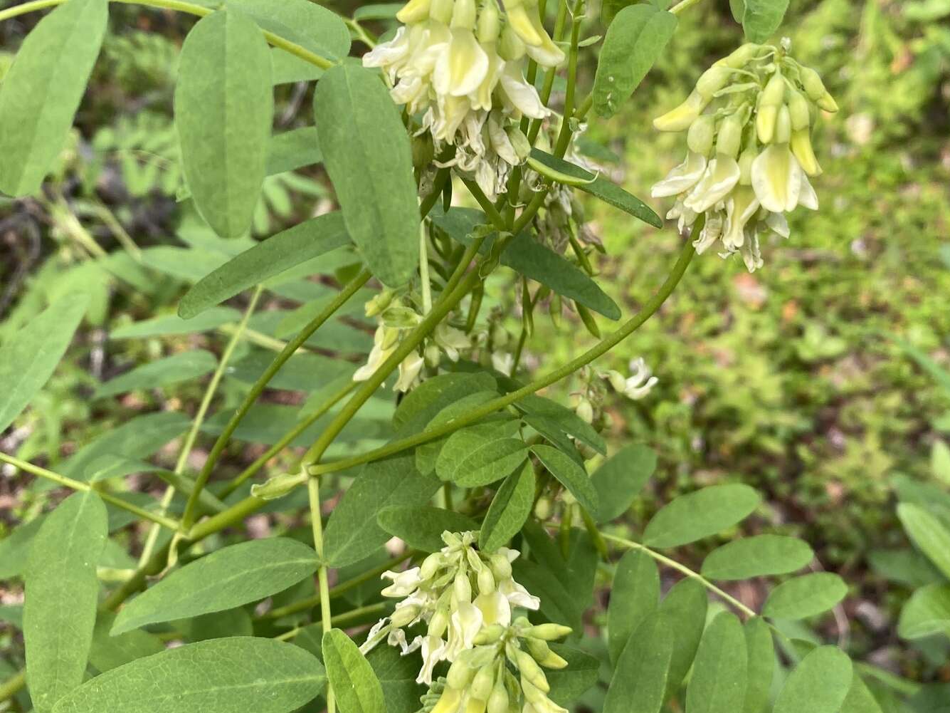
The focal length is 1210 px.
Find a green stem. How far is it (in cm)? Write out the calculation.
Location: (526, 387)
Edge pixels: (229, 510), (692, 256)
Apparent size = √((692 - 229)² + (510 - 256)²) = 528 px
Physical size ≈ 8.6 cm
Depth = focal length · physical size / apparent size = 1210 · 8.6 / 528 = 19.7 cm
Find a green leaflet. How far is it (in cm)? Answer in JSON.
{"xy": [191, 691], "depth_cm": 18.7}
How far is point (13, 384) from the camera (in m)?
0.235
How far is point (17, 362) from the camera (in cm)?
23.8
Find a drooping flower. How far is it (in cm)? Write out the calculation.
Location: (745, 149)
Edge pixels: (716, 248), (783, 39)
Apparent size = √((783 - 716)² + (248 - 39)²) = 219 px
Physical size ≈ 3.3 cm
Depth = focal length · physical size / apparent size = 1210 · 3.3 / 219 = 18.2 cm
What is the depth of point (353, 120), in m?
0.183
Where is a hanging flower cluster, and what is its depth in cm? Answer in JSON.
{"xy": [471, 62], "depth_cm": 17.3}
